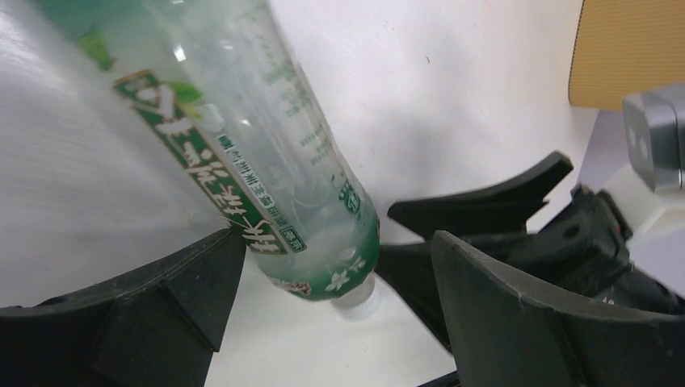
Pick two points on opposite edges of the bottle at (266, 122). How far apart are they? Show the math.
Actual size ~ 5.4 cm
Edge pixels: (194, 181), (310, 88)
Apparent size = sqrt((310 - 194)**2 + (181 - 88)**2) = 149 px
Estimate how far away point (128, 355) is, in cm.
7.3
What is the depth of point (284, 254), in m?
0.145
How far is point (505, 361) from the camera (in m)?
0.079
